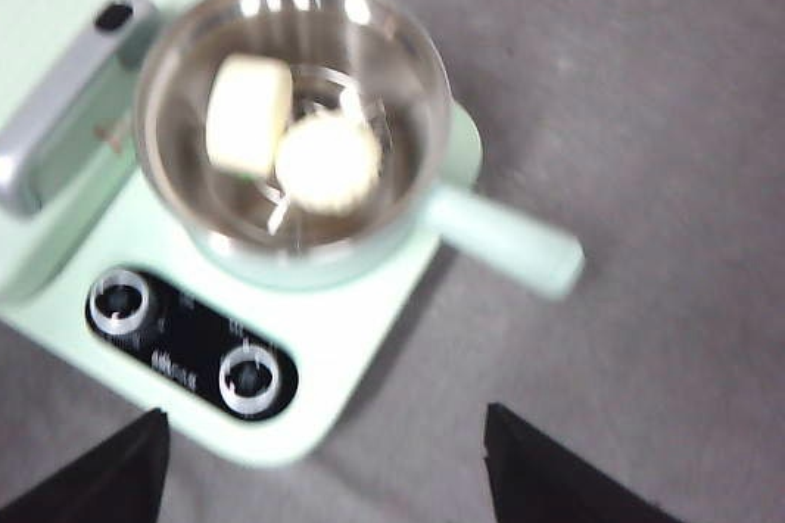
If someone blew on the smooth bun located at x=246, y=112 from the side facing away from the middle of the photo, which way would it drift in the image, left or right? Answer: right
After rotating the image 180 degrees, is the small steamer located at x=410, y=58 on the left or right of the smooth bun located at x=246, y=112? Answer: left
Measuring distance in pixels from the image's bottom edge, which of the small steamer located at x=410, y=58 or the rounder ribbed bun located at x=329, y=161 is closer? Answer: the rounder ribbed bun
